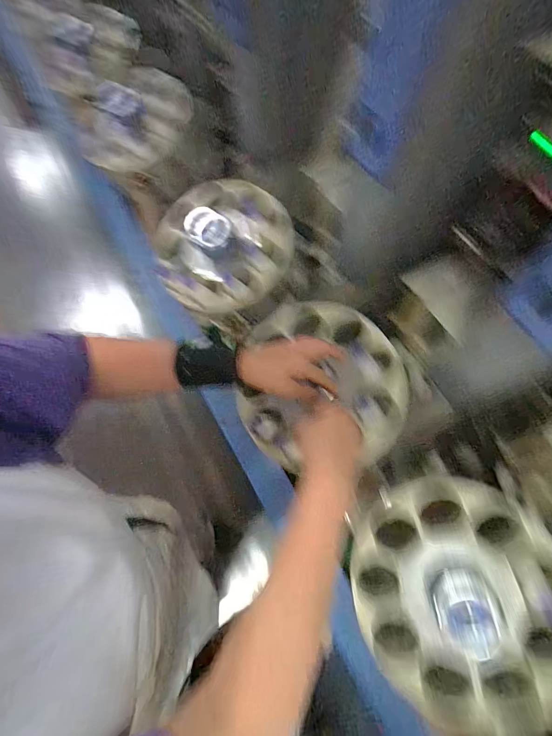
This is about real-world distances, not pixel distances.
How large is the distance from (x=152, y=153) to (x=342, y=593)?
1184 mm

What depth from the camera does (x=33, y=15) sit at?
0.936 m

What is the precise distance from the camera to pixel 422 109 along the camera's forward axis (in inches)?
20.44

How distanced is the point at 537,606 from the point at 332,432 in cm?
30.7

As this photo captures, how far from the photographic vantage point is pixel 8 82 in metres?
1.287

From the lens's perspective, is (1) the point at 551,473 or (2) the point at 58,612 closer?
(2) the point at 58,612

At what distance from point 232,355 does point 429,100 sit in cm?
48.1

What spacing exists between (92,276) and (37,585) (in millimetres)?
1832

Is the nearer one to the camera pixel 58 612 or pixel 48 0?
pixel 58 612

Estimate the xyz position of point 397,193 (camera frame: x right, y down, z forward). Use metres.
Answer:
(0.236, -0.341, 0.661)

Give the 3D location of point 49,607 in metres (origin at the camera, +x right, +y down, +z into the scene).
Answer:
(-0.135, 0.143, 0.202)

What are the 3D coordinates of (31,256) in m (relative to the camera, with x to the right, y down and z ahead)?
(-1.249, -0.569, 1.732)

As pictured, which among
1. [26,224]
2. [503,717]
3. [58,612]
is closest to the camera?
[58,612]

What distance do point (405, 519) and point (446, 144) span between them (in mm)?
595

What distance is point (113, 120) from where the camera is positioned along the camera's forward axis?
0.756 m

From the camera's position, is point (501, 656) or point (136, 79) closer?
point (501, 656)

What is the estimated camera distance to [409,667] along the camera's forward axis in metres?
0.421

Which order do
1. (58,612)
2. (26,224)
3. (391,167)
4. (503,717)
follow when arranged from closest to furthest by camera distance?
(58,612), (503,717), (391,167), (26,224)

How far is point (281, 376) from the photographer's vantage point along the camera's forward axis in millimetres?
420

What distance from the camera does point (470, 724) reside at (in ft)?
1.266

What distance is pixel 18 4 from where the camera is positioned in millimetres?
966

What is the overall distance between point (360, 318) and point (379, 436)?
6.96 inches

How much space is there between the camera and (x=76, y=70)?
86.6 centimetres
